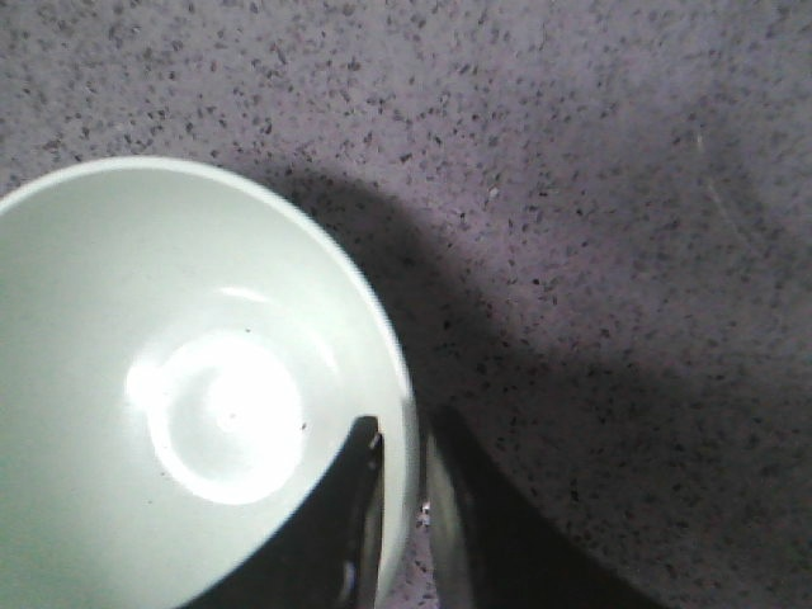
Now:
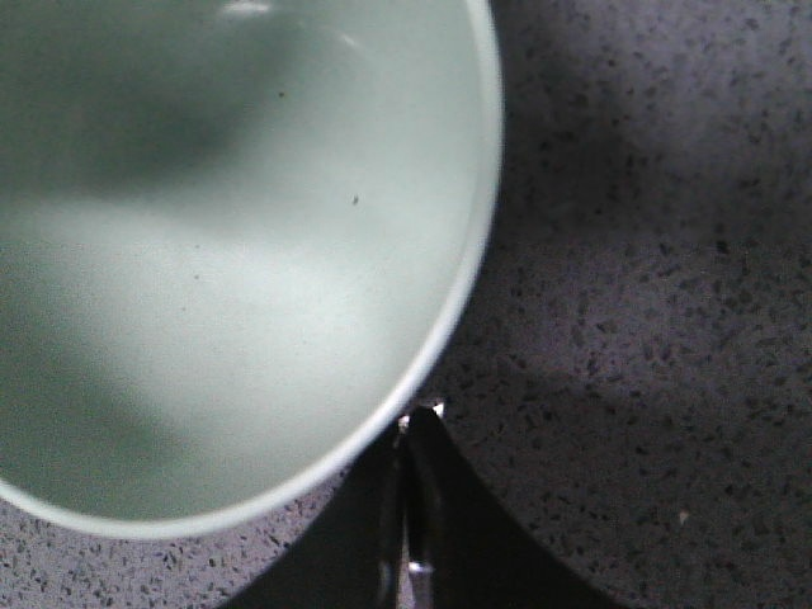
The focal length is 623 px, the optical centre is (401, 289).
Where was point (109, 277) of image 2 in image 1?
[83, 485]
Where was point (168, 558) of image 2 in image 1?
out of view
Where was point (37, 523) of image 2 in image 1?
out of view
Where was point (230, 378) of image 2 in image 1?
[184, 582]
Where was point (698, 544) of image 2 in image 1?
out of view
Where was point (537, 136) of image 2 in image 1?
[447, 392]
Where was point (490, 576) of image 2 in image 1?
on the gripper
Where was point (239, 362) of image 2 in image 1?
[192, 565]
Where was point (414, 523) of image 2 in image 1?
on the gripper
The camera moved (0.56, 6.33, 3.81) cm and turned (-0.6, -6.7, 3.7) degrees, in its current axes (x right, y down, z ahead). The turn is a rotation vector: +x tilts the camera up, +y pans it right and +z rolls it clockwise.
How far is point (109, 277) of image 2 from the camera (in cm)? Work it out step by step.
Match in image 1: (83, 485)
Lens distortion: small
Without the rotation = (83, 485) rotated by (0.6, 6.7, -3.7) degrees = (183, 485)
Shift in y = 485 − 277 = 208 px
Pixels from centre = 485 − 289 = 196 px
Depth = (focal length × move down − pixels from centre × move ahead) / shift = (623 × 6.33 − 196 × 3.81) / 208 = (3943.59 − 746.76) / 208 = 3196.83 / 208 = 15.4 cm
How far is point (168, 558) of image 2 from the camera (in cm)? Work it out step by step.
Match in image 1: out of view, so can't triangulate
Depth ≈ 16.9 cm
